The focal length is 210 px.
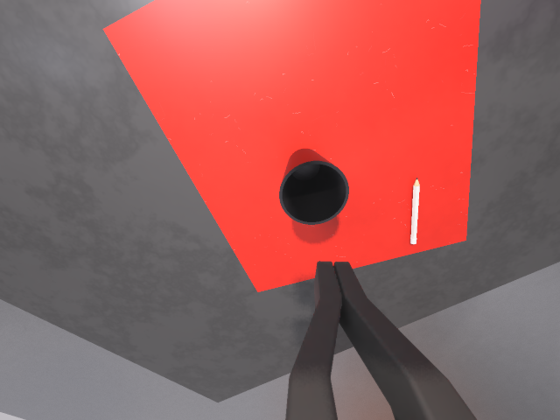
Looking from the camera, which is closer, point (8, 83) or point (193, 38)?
point (193, 38)

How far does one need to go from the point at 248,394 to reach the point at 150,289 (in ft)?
7.99

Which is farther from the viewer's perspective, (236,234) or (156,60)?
(236,234)

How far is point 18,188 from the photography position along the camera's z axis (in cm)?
32.1

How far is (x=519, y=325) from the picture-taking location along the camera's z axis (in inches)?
62.22

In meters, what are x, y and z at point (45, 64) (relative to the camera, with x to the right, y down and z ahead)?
(-0.274, -0.170, 0.246)

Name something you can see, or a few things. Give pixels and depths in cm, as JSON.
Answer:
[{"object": "pencil", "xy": [415, 212], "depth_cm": 32.1}, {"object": "cup", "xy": [312, 188], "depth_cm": 28.0}]

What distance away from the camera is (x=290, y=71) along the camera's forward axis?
245 millimetres

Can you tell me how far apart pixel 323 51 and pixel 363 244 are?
11.18 inches

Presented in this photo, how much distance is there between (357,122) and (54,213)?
48.3 centimetres

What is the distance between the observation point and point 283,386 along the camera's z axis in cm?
206.1

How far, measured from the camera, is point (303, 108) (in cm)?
26.3

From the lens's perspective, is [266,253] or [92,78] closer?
[92,78]

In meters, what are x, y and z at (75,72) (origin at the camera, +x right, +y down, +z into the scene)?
(-0.242, -0.163, 0.249)

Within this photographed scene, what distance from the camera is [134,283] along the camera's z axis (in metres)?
0.41

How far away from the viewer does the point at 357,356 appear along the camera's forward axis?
1.80m

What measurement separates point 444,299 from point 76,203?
0.69 metres

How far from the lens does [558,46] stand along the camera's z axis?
233 mm
